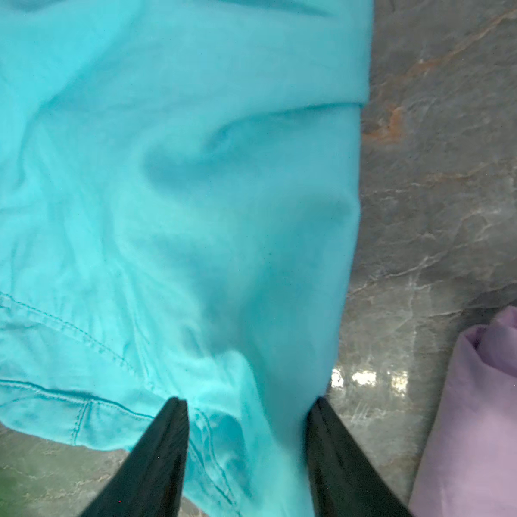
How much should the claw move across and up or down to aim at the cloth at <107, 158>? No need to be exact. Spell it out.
six centimetres left, seven centimetres up

